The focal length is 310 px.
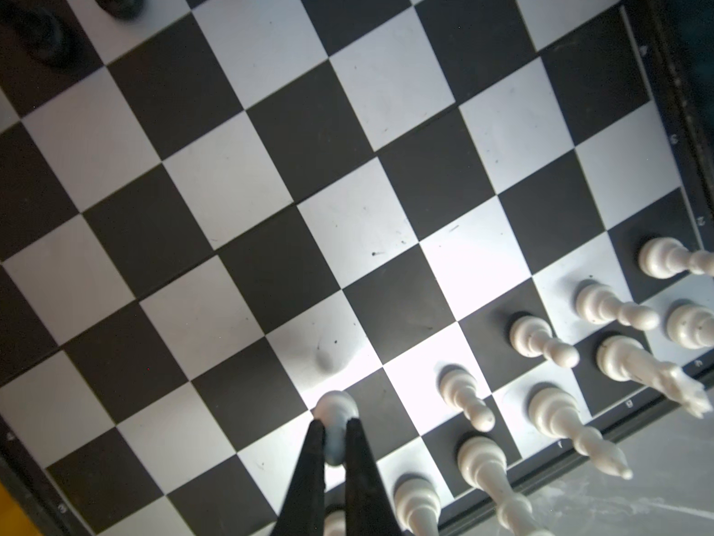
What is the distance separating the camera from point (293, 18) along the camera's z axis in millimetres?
107

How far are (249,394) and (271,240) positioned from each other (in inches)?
2.38

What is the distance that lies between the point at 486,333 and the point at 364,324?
52 mm

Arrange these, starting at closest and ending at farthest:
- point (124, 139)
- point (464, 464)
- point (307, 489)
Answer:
point (307, 489)
point (124, 139)
point (464, 464)

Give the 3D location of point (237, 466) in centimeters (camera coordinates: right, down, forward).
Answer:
(-5.2, 7.9, 12.9)

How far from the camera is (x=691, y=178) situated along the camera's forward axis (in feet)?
0.445

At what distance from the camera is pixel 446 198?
0.405 feet

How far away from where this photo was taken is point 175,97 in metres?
0.106

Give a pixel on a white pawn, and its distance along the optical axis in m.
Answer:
(335, 408), 0.099 m

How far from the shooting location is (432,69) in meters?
0.116

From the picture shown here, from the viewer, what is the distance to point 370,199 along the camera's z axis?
120mm

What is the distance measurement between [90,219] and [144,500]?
0.367 feet

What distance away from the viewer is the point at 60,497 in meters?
0.122

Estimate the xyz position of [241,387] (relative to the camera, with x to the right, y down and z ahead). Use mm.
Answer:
(-48, 46, 124)

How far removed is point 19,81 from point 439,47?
0.151 m

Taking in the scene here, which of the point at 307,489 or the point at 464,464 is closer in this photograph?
the point at 307,489

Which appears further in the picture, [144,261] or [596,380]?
[596,380]

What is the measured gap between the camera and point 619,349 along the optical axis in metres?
0.135
